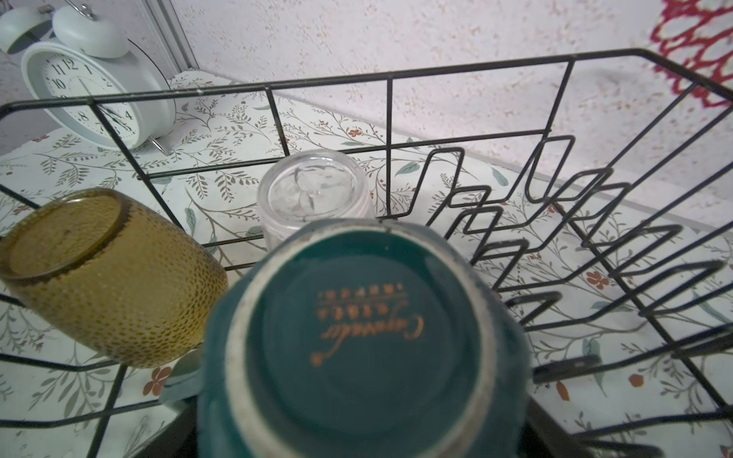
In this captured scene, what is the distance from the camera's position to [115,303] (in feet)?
0.398

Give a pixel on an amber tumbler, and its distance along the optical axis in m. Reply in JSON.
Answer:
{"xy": [115, 278], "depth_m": 0.117}

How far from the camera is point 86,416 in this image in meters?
0.160

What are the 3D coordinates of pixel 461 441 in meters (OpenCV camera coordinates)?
(0.019, 0.039, 0.049)

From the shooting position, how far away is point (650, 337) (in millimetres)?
181

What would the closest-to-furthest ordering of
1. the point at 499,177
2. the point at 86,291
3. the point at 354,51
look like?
1. the point at 86,291
2. the point at 499,177
3. the point at 354,51

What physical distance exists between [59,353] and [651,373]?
0.408m

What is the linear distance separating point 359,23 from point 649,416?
1.358 ft

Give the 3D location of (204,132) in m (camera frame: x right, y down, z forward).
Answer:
(-0.215, -0.116, 0.347)

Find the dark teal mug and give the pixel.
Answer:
[357,337]

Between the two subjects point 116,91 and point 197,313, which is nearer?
point 197,313

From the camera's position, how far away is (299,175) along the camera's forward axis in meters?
0.138

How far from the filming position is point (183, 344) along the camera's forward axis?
0.515 feet

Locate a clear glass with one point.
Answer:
(313, 194)

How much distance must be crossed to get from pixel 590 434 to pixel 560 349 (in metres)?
0.044

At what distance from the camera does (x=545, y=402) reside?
160 mm

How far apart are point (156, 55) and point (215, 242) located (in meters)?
0.445

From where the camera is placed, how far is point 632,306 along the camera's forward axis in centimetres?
19.4

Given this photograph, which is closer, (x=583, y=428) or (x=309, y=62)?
(x=583, y=428)

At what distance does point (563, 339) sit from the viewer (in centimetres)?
18.2
